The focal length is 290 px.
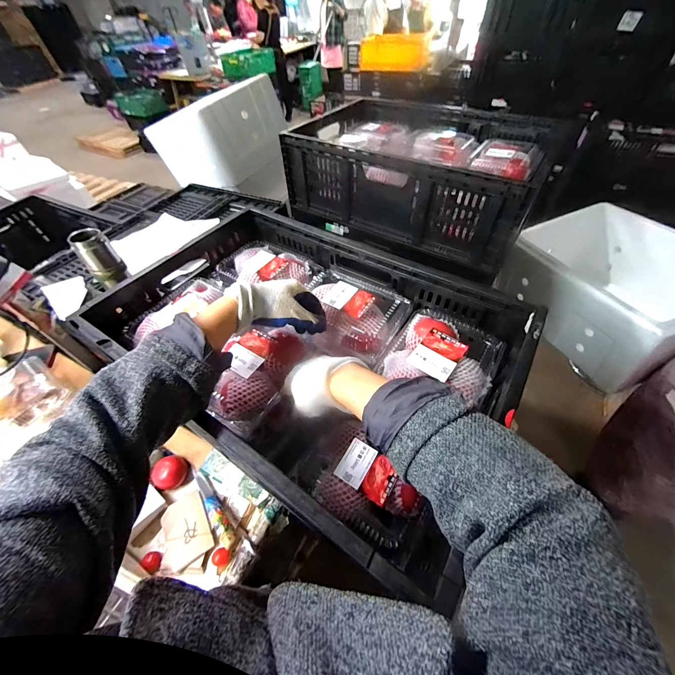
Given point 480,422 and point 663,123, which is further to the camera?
point 663,123

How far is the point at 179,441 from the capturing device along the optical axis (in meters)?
0.597

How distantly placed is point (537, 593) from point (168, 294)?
0.614 metres

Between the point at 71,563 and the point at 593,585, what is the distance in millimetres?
326

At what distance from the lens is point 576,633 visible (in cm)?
14.5

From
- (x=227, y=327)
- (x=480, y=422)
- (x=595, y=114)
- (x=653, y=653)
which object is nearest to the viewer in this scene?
(x=653, y=653)

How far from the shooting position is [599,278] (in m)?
1.015

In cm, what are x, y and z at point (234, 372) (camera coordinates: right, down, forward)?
(-15.1, 5.2, 42.9)

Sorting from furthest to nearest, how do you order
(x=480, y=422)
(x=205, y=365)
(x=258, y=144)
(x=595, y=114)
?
1. (x=595, y=114)
2. (x=258, y=144)
3. (x=205, y=365)
4. (x=480, y=422)

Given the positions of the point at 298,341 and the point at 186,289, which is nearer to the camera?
the point at 298,341

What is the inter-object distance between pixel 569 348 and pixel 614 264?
365mm

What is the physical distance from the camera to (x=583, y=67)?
1382mm

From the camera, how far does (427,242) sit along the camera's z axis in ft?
2.268

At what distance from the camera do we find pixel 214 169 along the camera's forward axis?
1158 millimetres

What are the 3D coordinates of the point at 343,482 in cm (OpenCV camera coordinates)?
(0.8, 20.4, 40.9)

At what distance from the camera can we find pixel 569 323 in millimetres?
866

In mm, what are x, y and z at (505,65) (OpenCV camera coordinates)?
(894, -1443, 1544)

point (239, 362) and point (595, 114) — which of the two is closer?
point (239, 362)

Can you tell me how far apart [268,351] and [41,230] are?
1336 millimetres

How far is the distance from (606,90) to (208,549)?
7.630 ft

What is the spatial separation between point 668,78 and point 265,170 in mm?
1787

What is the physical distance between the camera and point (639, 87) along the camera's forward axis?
1.326 m

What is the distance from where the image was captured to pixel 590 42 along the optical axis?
4.340 ft
